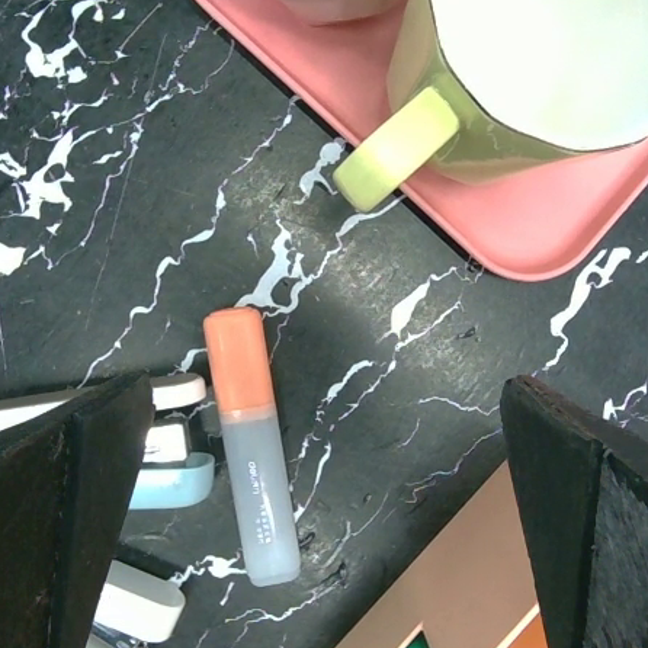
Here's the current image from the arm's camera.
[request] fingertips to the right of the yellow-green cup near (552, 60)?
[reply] no
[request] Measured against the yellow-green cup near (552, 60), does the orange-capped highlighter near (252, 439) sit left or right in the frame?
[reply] left
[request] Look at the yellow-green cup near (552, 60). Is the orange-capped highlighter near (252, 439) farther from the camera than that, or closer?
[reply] farther
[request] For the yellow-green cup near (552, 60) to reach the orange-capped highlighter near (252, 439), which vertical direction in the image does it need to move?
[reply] down
